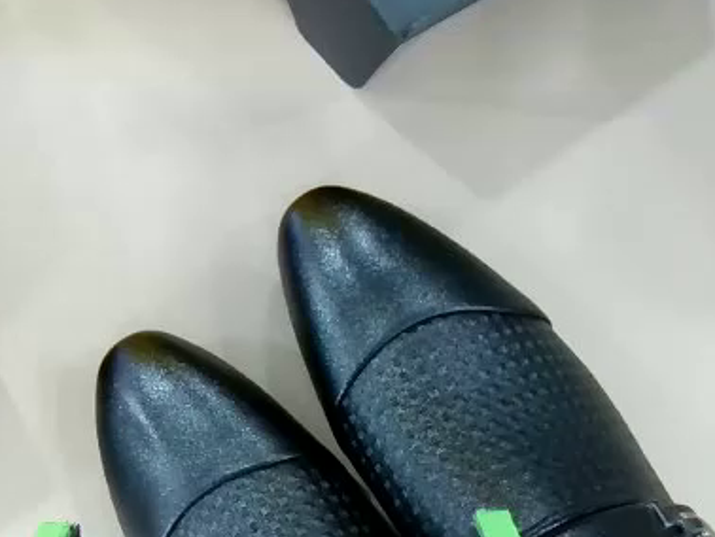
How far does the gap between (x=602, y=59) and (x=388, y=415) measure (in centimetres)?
18.9

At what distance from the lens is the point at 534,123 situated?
0.901 feet

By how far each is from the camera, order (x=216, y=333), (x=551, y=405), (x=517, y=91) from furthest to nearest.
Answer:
(x=517, y=91), (x=216, y=333), (x=551, y=405)

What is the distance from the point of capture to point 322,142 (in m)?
0.27

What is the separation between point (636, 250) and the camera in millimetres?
263

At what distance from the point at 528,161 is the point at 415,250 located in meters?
0.08

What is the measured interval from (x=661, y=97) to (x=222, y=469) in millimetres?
238

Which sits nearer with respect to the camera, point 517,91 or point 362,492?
point 362,492

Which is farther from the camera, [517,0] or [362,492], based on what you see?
[517,0]

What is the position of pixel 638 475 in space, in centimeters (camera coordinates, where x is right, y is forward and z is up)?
(8.5, 18.6, -5.9)

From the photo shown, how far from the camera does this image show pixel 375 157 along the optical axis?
27.0cm

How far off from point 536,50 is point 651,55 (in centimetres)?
5.6

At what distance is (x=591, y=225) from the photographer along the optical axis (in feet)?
0.87

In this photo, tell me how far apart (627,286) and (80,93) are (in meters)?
0.24

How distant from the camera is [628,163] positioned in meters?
0.27

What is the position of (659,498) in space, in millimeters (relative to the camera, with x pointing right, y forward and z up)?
(90, 181, -64)

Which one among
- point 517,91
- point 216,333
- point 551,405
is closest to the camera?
point 551,405

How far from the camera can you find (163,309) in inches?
10.03

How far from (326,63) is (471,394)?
0.15m

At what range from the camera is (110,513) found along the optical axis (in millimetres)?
236

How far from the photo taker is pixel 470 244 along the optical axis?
26.2 cm

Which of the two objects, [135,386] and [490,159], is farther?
[490,159]

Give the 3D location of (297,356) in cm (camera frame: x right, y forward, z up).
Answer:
(-2.2, 25.1, -3.2)
